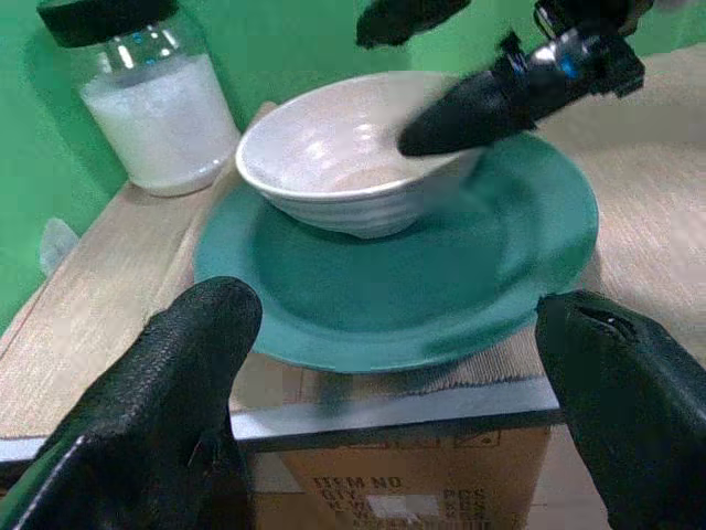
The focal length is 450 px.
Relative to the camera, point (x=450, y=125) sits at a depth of 15.5 cm.
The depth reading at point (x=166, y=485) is 6.4 cm.
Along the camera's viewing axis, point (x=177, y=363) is 6.6 cm out.
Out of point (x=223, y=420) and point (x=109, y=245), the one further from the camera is point (x=109, y=245).
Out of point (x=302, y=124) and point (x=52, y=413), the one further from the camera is point (x=302, y=124).
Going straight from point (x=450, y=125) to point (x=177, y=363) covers 12.4 cm.
